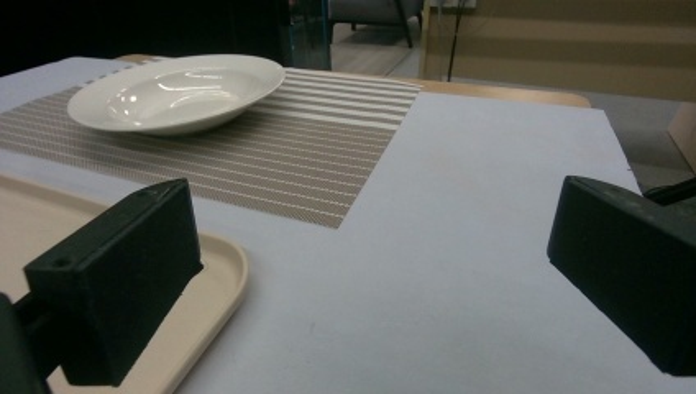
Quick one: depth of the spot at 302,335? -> 17.6 cm
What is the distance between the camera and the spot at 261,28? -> 146.9 cm
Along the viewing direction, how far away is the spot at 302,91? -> 44.5 cm
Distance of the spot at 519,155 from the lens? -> 30.4 cm
